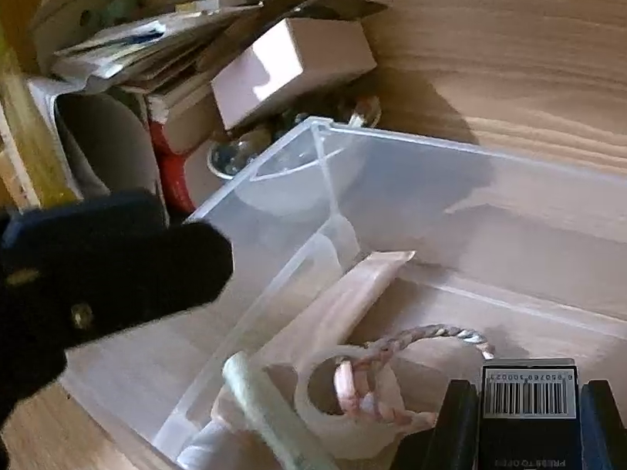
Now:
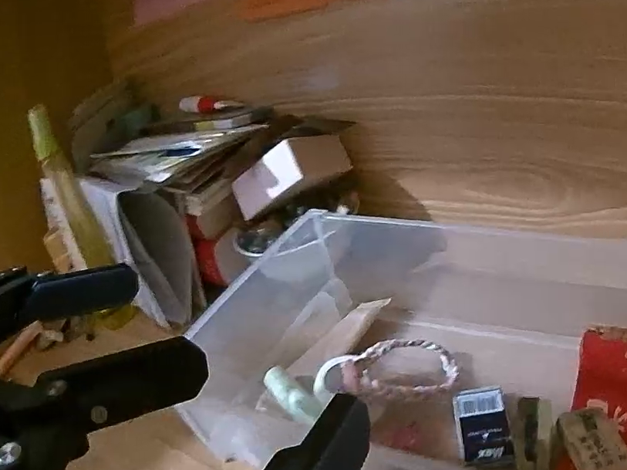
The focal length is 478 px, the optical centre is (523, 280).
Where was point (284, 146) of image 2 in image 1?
[281, 29]
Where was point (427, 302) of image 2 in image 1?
[465, 258]
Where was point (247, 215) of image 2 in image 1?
[228, 123]
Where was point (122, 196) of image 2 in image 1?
[63, 98]
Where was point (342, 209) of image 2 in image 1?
[355, 119]
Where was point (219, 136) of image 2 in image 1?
[195, 17]
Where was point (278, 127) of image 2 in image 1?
[276, 6]
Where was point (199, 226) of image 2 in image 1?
[164, 137]
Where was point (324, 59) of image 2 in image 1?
out of view
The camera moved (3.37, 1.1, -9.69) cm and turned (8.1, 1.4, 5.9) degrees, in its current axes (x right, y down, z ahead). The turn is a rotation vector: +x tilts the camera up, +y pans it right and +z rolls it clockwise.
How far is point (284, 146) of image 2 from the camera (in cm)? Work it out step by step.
Same point in image 1: (281, 29)
Lens distortion: too large to triangulate
Depth by eye ~ 30.3 cm
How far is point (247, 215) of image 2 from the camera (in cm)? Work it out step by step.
Same point in image 1: (228, 123)
Lens distortion: too large to triangulate
Depth by eye ~ 32.9 cm
